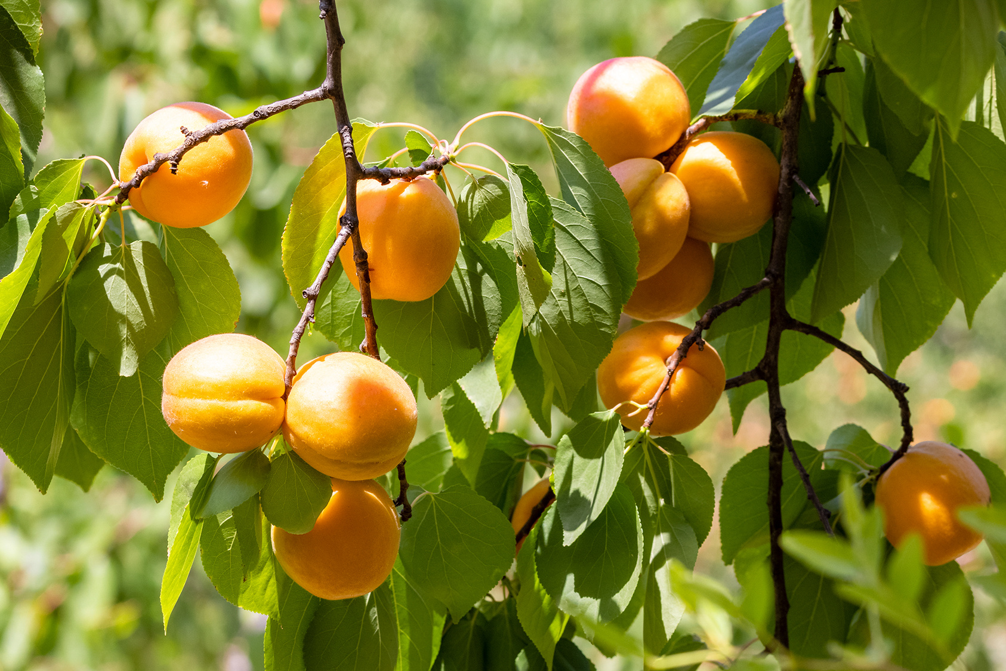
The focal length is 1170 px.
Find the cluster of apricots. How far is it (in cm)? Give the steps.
Pixel: (669, 228)
Edge pixels: (660, 62), (678, 431)
Apparent span = √((678 − 660)² + (431 − 62)²) = 369 px
Real span ≈ 13.5 cm
Distance = focal length × real span ÷ apparent span = 1170 × 13.5 ÷ 369 = 42.8 cm
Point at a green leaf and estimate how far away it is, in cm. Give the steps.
Pixel: (576, 305)
Edge pixels: (567, 408), (585, 218)
Apparent span = √((585 − 567)² + (408 − 218)²) = 191 px
Real span ≈ 6.4 cm
Distance = focal length × real span ÷ apparent span = 1170 × 6.4 ÷ 191 = 39.2 cm
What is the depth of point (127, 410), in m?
0.40
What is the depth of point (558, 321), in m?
0.39
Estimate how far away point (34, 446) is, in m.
0.39
